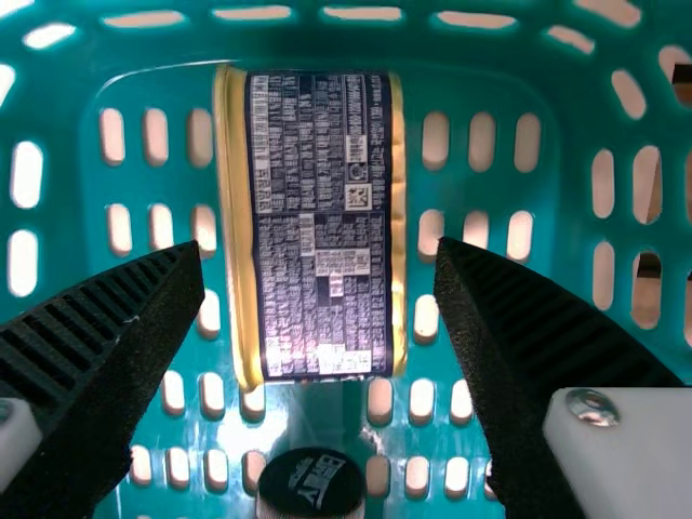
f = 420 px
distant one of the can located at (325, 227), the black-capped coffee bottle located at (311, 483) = black-capped coffee bottle
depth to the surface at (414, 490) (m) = 0.191
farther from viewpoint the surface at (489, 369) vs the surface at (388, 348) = surface at (388, 348)
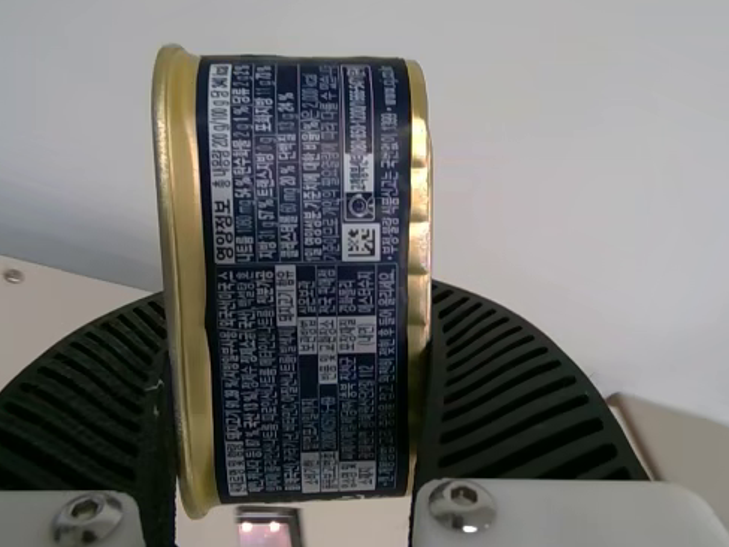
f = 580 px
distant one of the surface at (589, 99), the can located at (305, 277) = surface at (589, 99)
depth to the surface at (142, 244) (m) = 0.547
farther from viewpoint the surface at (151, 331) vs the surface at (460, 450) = surface at (151, 331)
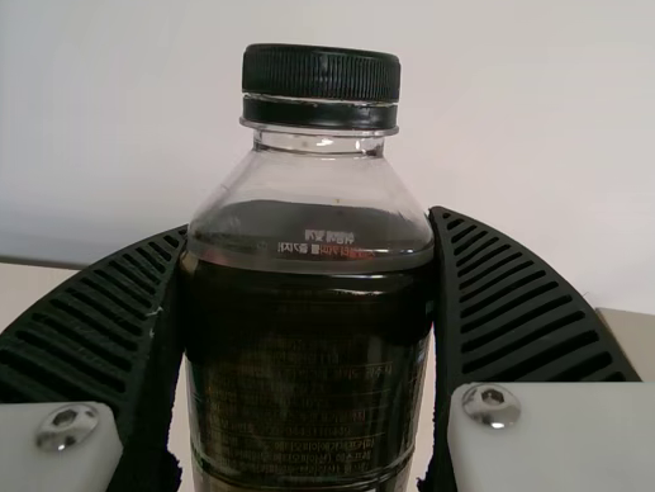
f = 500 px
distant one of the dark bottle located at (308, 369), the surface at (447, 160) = surface at (447, 160)
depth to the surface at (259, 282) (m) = 0.095
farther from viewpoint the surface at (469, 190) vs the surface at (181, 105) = surface at (469, 190)
